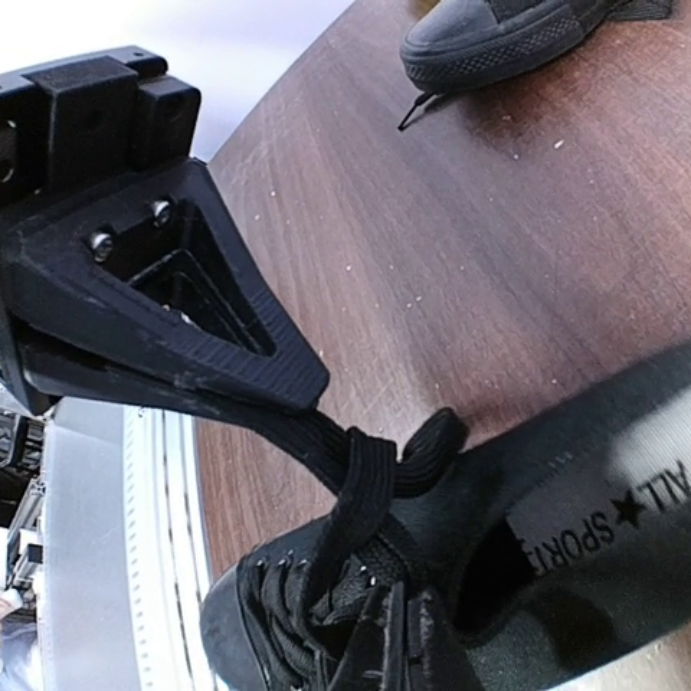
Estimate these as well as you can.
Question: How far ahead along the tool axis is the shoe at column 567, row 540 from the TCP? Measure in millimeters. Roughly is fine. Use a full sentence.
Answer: In the gripper's forward direction, the gap from the tips to the shoe at column 567, row 540 measures 20 millimeters.

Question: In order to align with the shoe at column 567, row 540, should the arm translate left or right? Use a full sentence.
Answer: The side of the gripper that the shoe at column 567, row 540 is on is the right.

